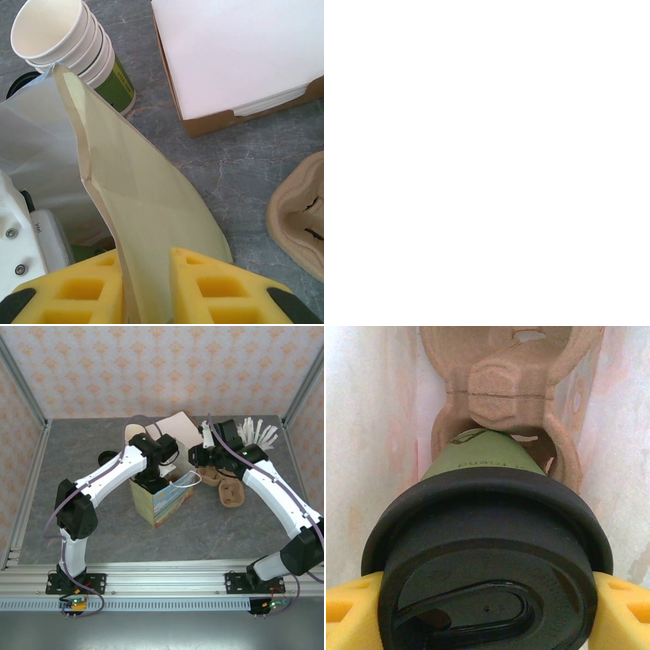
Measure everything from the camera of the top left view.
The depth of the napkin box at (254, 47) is 32.0 centimeters.
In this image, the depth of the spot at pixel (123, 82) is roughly 35.5 centimeters.
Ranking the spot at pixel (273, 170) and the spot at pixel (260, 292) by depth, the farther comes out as the spot at pixel (273, 170).
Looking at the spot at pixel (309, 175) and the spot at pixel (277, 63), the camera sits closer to the spot at pixel (309, 175).
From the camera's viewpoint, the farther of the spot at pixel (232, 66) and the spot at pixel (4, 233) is the spot at pixel (232, 66).
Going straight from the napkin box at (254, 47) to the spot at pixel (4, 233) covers 32.1 centimeters.
